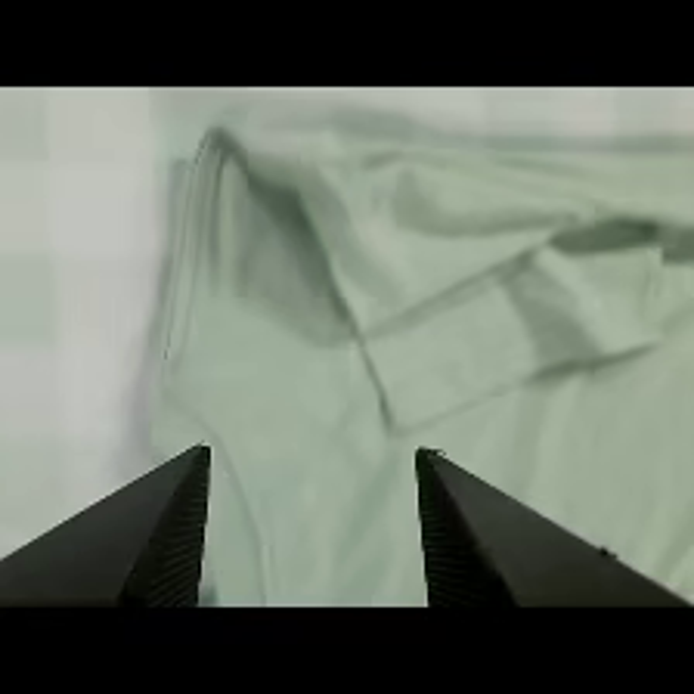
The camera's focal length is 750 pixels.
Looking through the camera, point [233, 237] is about 12.1 inches away.
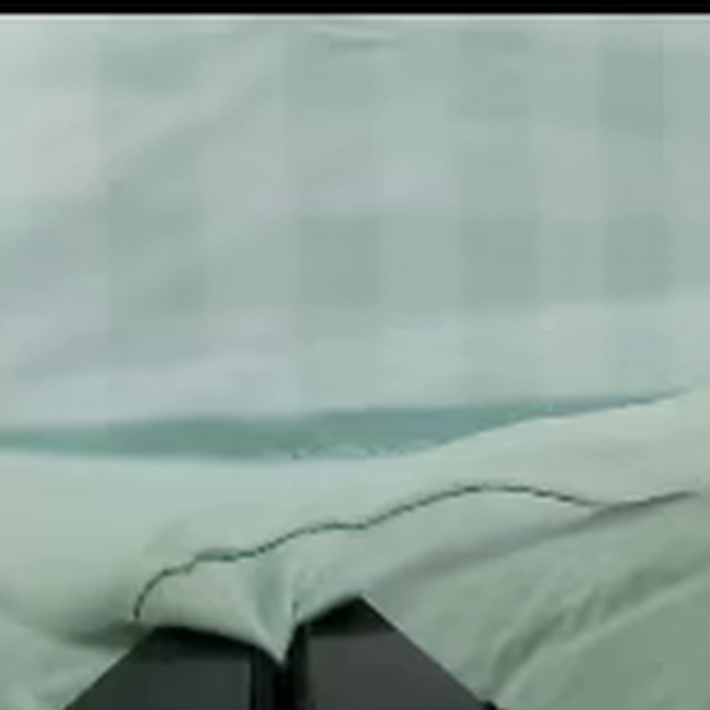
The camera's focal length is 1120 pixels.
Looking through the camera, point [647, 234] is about 20.2 inches away.
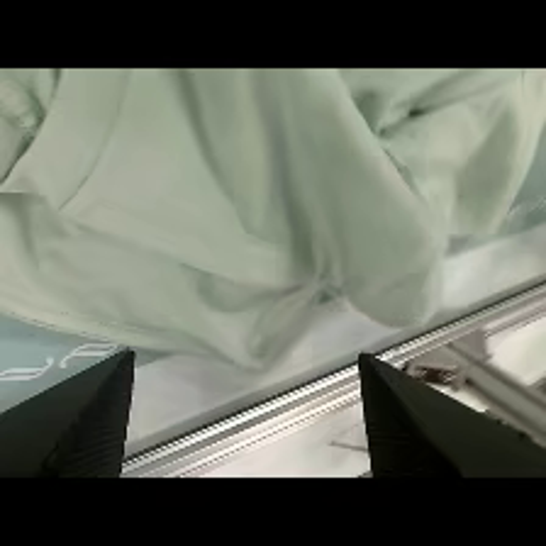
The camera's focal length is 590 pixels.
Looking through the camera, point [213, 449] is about 13.4 inches away.
